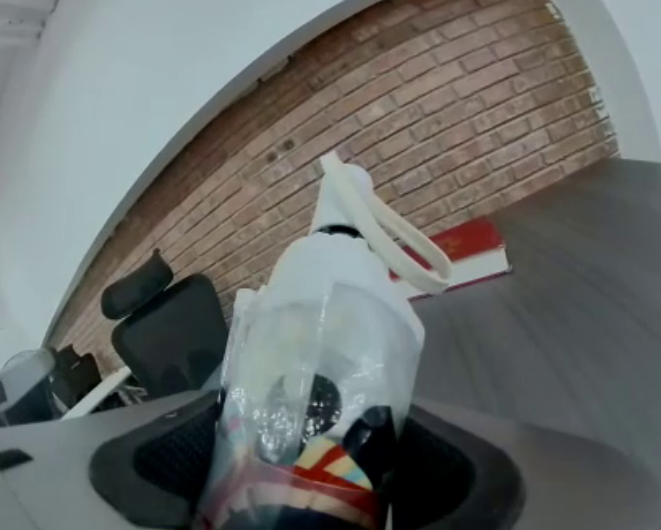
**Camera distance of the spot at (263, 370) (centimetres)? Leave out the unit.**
6.3

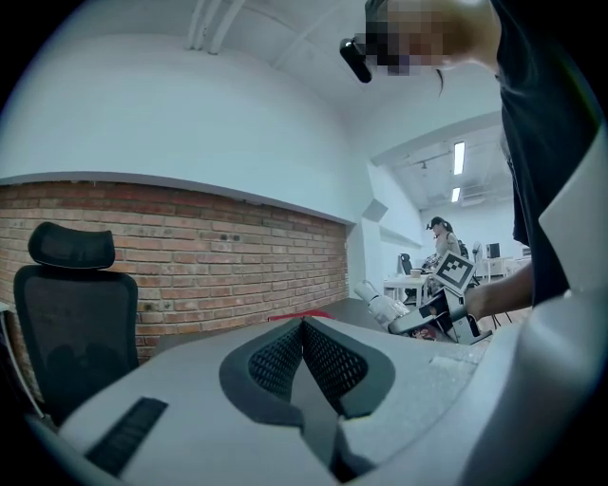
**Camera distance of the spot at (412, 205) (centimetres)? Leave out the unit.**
380.8

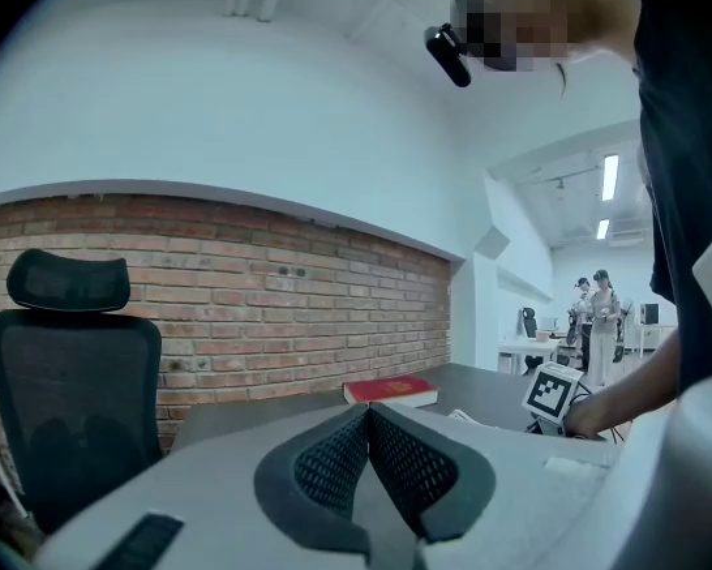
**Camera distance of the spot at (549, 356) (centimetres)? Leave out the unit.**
115.0

